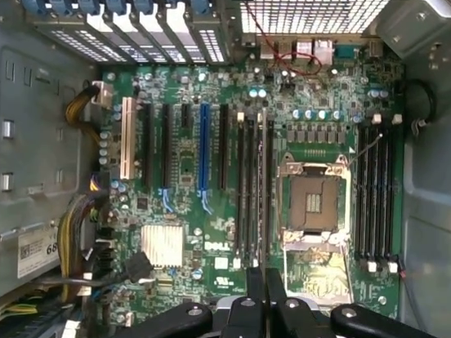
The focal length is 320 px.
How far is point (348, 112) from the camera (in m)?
0.337
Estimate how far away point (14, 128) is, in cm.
23.6
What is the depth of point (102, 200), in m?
0.292
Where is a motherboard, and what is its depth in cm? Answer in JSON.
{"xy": [255, 162], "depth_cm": 34.0}
